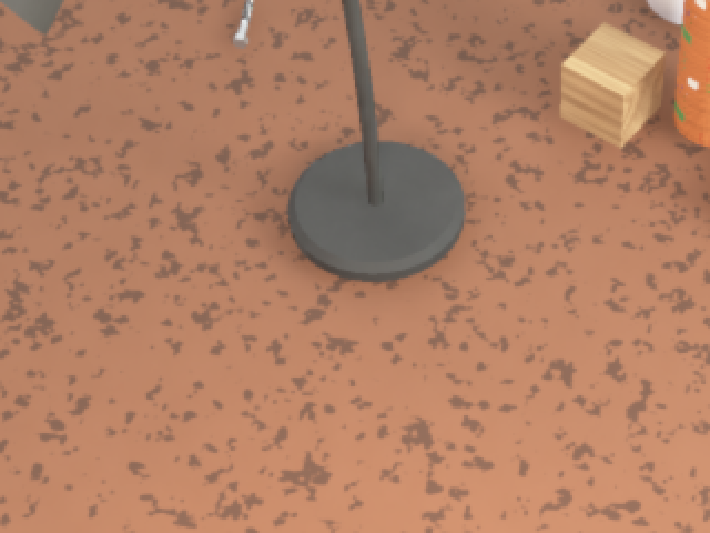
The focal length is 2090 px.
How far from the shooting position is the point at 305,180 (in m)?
1.317

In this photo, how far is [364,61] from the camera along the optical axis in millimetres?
1203

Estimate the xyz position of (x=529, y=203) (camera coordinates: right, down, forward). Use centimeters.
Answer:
(11.0, -4.0, 131.9)

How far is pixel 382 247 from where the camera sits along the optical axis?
4.196 ft

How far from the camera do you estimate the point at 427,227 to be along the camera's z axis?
4.223 ft

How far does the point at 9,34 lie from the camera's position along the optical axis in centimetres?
144.2

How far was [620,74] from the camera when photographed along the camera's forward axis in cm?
132.1

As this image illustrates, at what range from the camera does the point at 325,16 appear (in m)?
1.438

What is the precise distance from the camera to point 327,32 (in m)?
1.428

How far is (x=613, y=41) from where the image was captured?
1340 millimetres
